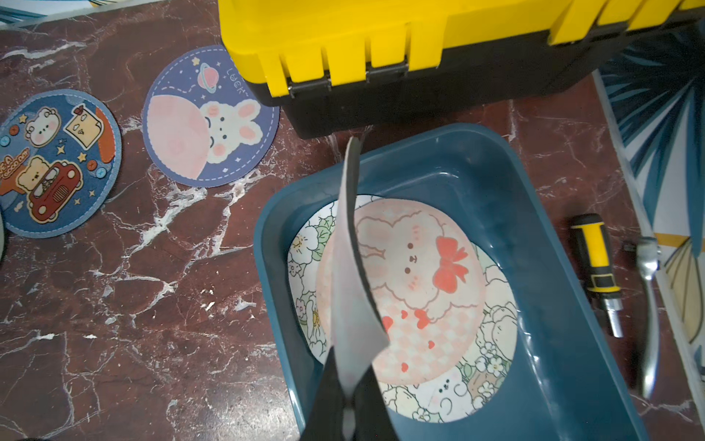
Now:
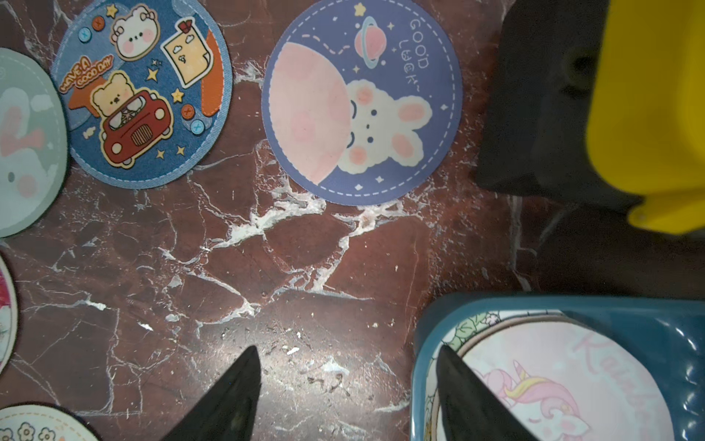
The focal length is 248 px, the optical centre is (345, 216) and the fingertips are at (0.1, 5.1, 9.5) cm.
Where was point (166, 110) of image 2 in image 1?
[75, 170]
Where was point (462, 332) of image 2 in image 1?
[322, 238]
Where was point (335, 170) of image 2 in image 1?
[206, 165]
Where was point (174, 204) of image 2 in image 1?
[95, 233]
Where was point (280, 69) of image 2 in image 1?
[152, 114]
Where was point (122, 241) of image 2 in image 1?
[59, 277]
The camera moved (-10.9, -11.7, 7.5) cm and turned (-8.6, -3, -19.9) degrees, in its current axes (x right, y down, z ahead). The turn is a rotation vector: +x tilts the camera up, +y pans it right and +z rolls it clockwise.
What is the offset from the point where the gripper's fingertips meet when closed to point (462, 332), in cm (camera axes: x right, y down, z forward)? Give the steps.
Same point in image 1: (322, 238)
Lens distortion: small
Without the rotation = (322, 238) rotated by (8.6, 3, 19.9) degrees = (335, 195)
Shift in y = 195 − 332 = -137 px
Pixels from centre = 195 − 216 = -21 px
Depth = (focal length × move down − pixels from centre × move ahead) / shift = (248 × (-11.7) − (-21) × 7.5) / (-137) = (-2901.6 − (-157.5)) / (-137) = -2744.1 / (-137) = 20.0 cm
Right of the camera ≈ 9.4 cm
Down from the camera ≈ 8.7 cm
From the fingertips = (right, down, depth) − fingertips = (9.4, 8.7, 20.0) − (0.1, 5.1, 9.5) = (9.3, 3.6, 10.5) cm
If I closed now, would that point be between the fingertips? no
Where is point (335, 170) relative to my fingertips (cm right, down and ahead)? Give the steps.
Same point in image 1: (206, 165)
Lens distortion: small
Without the rotation = (206, 165) rotated by (8.6, 3, 19.9) degrees = (248, 83)
Shift in x = 248 − 335 = -87 px
Pixels from centre = 248 − 345 = -97 px
Depth = (focal length × move right − pixels from centre × move ahead) / shift = (248 × (-10.9) − (-97) × 7.5) / (-87) = (-2703.2 − (-727.5)) / (-87) = -1975.7 / (-87) = 22.7 cm
Right of the camera ≈ -1.0 cm
Down from the camera ≈ -3.9 cm
From the fingertips = (right, down, depth) − fingertips = (-1.0, -3.9, 22.7) − (0.1, 5.1, 9.5) = (-1.1, -9.0, 13.2) cm
If I closed now, would that point be between the fingertips? no
